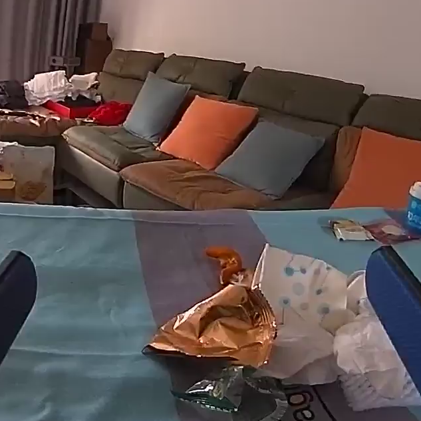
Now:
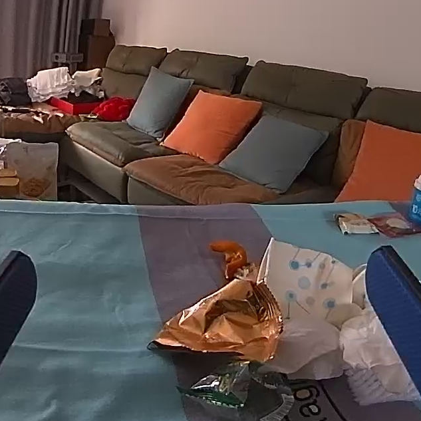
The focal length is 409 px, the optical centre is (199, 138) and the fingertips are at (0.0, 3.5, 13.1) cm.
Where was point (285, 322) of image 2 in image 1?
[279, 328]
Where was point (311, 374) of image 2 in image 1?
[305, 380]
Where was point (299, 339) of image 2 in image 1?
[293, 344]
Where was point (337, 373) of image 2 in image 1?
[331, 378]
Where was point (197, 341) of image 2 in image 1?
[192, 346]
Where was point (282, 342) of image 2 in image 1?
[277, 348]
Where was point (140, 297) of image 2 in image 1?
[135, 301]
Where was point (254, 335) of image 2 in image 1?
[248, 341]
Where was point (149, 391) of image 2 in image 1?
[143, 395]
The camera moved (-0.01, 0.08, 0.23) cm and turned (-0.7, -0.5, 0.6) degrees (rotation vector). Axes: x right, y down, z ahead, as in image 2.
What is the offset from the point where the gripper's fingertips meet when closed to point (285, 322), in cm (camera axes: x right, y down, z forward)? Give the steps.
Same point in image 1: (279, 328)
Lens distortion: too large to triangulate
Estimated depth ≈ 26.0 cm
Right of the camera ≈ 6.0 cm
Down from the camera ≈ 12.9 cm
Offset = (right, down, depth) - fingertips = (6.0, 12.9, 26.0) - (0.0, 3.5, 13.1) = (6.0, 9.4, 12.9) cm
Between the fingers? no
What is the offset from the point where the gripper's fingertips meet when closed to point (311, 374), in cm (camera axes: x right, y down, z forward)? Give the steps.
Same point in image 1: (305, 380)
Lens distortion: too large to triangulate
Estimated depth ≈ 24.6 cm
Right of the camera ≈ 7.9 cm
Down from the camera ≈ 16.7 cm
Offset = (right, down, depth) - fingertips = (7.9, 16.7, 24.6) - (0.0, 3.5, 13.1) = (7.9, 13.2, 11.5) cm
Between the fingers? no
